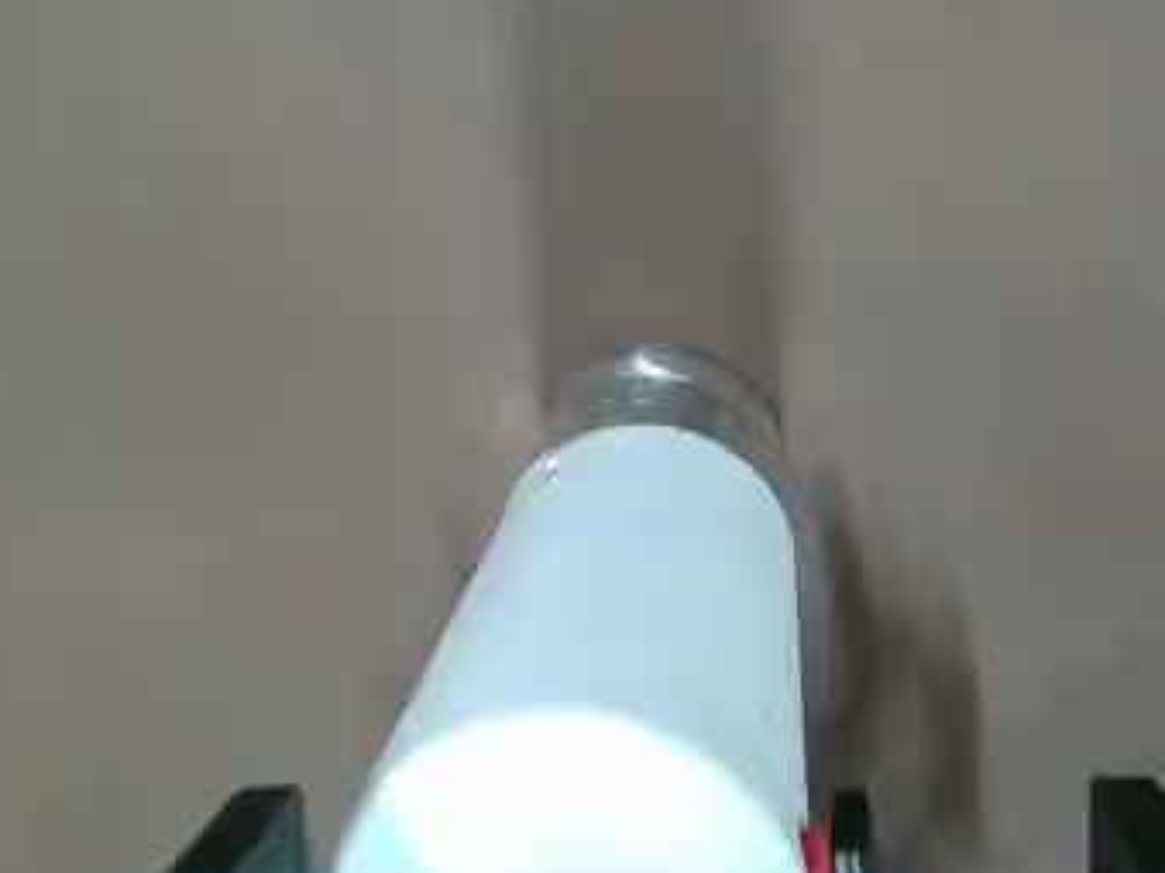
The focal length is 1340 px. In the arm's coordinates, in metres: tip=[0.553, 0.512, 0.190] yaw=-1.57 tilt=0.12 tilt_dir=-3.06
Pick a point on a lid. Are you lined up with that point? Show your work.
Lid: pixel (592, 867)
Where the gripper would land: (715, 743)
Error right in the picture ~ -0.015 m
Error up in the picture ~ -0.010 m
Picture right, in the arm's axes = (cos(yaw), sin(yaw)) = (cos(-1.57), sin(-1.57)) = (0.001, -1.000)
Picture up, in the arm's axes = (-sin(yaw), cos(yaw)) = (1.000, 0.001)
Move = error right * picture right + error up * picture up = -0.015 * (0.001, -1.000) + (-0.010) * (1.000, 0.001) = (-0.010, 0.015) m
Goal = tip + move = (0.553, 0.512) + (-0.010, 0.015) = (0.543, 0.527) m
Length of the move = sqrt((-0.010)**2 + 0.015**2) = 0.018 m
Lined up (within 0.02 m)? 0.018 < 0.02, so yes
